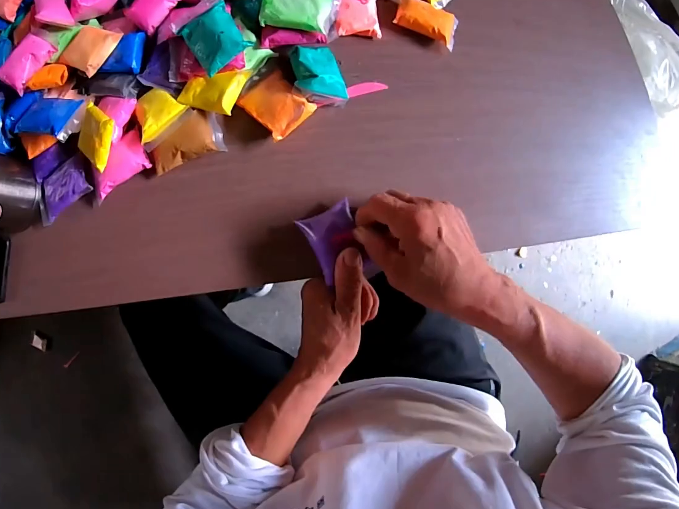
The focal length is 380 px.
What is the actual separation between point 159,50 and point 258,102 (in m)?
0.115

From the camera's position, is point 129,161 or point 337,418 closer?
point 129,161

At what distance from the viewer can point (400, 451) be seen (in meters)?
0.307

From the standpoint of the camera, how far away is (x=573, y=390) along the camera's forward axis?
0.281 m

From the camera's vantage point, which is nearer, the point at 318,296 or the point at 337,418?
the point at 318,296

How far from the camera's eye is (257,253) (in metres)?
0.342

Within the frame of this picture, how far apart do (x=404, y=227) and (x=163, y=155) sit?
0.720 ft

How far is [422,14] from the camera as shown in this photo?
1.072 ft

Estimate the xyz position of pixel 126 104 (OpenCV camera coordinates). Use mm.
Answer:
(-194, -141, 289)

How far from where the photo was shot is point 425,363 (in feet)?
1.397

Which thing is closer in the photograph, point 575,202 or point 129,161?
point 129,161

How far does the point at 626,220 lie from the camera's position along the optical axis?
38.0cm

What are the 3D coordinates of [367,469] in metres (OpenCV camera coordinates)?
(0.026, 0.185, 0.286)

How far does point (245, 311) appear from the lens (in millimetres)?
968

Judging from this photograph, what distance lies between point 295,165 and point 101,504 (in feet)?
5.665

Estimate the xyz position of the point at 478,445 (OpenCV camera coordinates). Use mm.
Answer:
(151, 202, 346)

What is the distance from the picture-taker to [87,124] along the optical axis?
27.9 centimetres

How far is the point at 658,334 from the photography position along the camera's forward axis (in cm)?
114.5

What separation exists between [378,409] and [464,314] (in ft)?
0.545

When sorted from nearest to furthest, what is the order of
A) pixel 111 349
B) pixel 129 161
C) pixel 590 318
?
pixel 129 161, pixel 111 349, pixel 590 318

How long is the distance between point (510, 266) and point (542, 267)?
13.2 centimetres

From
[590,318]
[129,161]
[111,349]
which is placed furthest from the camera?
[590,318]

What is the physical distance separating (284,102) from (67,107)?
21.0 cm
